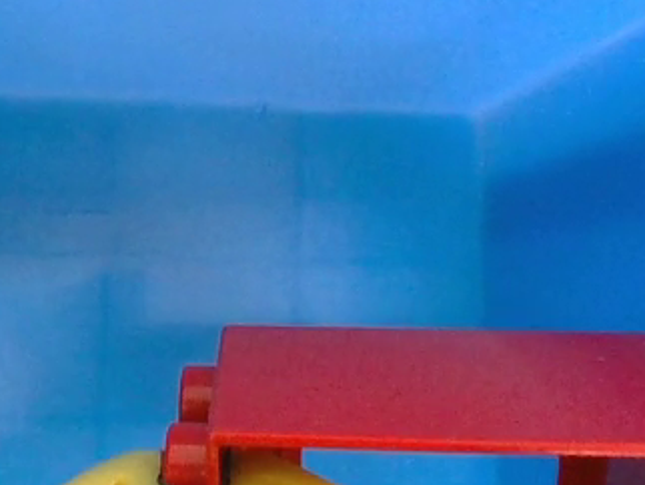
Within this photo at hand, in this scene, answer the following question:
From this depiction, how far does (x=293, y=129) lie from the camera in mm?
169

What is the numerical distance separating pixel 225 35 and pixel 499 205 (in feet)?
0.242

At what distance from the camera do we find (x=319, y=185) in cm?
17.1

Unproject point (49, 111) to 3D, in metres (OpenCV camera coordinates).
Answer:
(-0.056, -0.027, 0.155)

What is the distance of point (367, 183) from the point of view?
0.571 feet

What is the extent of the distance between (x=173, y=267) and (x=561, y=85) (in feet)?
0.273

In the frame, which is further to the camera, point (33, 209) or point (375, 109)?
point (375, 109)

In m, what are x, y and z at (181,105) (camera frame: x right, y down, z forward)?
(-0.030, -0.029, 0.162)

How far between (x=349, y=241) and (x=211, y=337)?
36 mm

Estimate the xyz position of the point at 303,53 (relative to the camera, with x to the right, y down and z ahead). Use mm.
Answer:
(-4, -34, 142)

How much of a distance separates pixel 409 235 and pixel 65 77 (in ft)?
0.264

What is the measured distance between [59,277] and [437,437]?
0.102m

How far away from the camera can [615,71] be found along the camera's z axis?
0.139 metres

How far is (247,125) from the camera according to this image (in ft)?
0.543

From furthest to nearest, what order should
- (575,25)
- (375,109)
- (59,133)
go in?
(375,109), (59,133), (575,25)

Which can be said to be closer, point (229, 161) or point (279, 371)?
point (279, 371)

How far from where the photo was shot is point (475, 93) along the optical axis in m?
0.168

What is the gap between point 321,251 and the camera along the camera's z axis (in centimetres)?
17.1

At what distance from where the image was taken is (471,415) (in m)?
0.081

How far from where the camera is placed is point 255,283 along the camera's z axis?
167mm

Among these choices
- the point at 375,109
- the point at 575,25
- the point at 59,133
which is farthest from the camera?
the point at 375,109

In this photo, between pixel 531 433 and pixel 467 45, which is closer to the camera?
pixel 531 433
